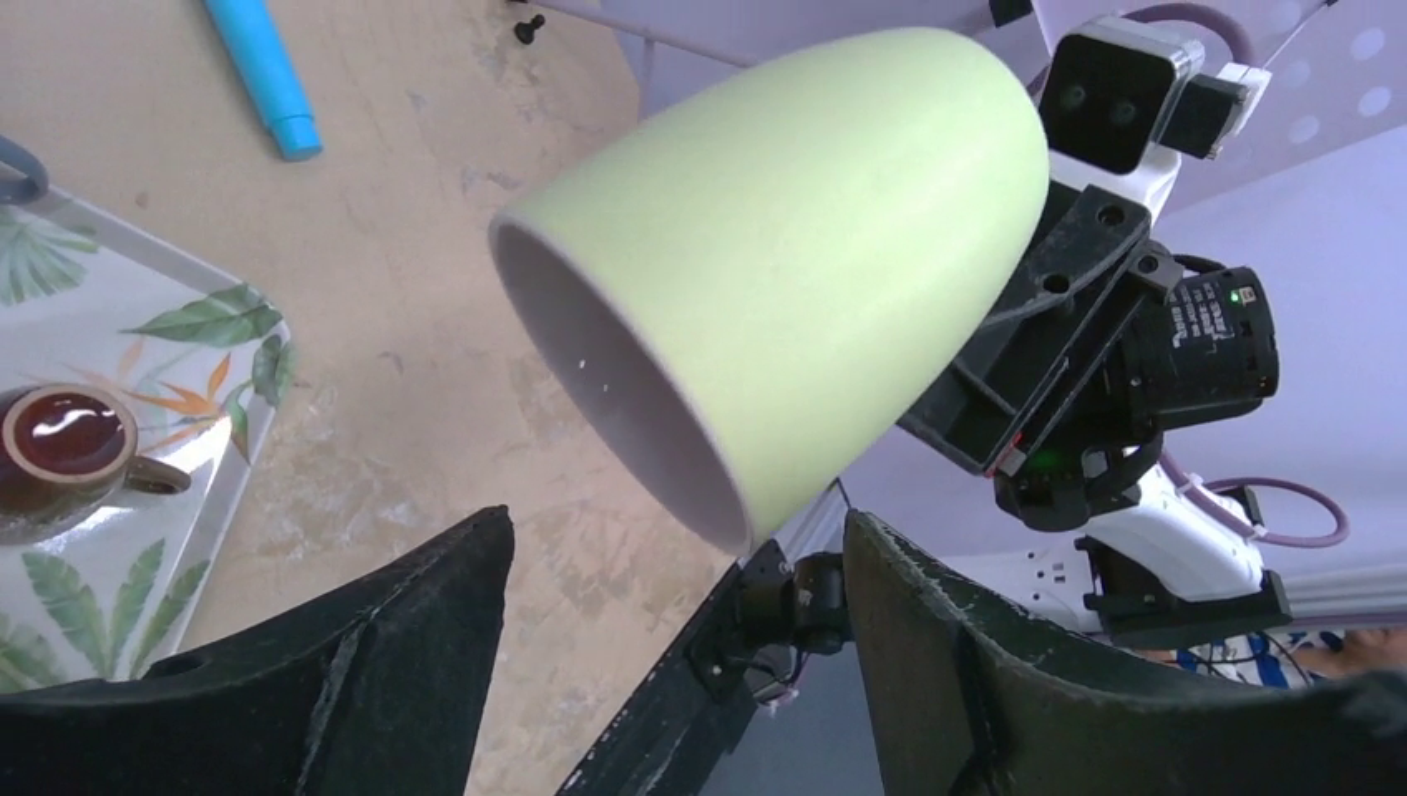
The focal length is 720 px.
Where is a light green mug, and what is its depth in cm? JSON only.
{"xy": [754, 269], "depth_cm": 11.8}
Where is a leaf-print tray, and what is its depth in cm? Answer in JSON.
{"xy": [133, 322], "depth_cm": 38.7}
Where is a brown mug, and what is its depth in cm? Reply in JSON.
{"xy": [70, 460], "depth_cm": 28.6}
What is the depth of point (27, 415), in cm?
27.9
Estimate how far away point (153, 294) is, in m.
0.398
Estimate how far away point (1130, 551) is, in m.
0.455
